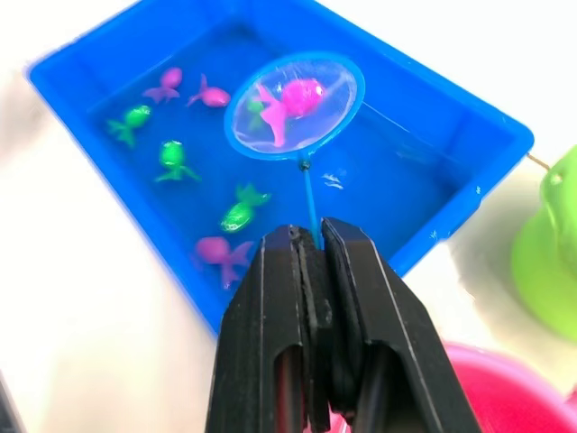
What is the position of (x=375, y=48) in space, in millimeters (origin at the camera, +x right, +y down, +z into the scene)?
(57, -108, 228)

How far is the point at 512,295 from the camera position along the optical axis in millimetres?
221

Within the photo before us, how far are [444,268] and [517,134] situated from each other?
0.09m

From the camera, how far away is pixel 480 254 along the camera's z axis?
0.768 feet

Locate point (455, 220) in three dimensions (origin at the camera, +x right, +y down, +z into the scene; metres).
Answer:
(0.089, 0.004, 0.188)

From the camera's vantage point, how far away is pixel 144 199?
8.17 inches

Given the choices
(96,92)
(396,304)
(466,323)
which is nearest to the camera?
(396,304)

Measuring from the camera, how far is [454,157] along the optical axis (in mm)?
235

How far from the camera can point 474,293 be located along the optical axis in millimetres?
226

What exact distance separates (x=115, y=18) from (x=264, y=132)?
194 mm

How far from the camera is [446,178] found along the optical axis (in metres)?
0.24

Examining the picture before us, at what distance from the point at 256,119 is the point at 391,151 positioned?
113mm

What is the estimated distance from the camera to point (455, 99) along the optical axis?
0.21 meters

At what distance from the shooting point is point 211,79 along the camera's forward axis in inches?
12.41

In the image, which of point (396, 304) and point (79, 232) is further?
point (79, 232)

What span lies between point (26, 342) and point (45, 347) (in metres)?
0.02

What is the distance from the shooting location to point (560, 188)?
0.16 metres

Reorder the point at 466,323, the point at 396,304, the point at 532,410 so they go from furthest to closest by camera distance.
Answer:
the point at 466,323 > the point at 532,410 > the point at 396,304

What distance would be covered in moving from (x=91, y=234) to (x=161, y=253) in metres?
0.13

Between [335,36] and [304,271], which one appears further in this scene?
[335,36]

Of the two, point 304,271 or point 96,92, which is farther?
point 96,92

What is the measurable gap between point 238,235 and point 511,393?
17.1cm

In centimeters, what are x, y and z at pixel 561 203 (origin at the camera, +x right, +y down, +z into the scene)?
(12.7, -0.5, 16.2)
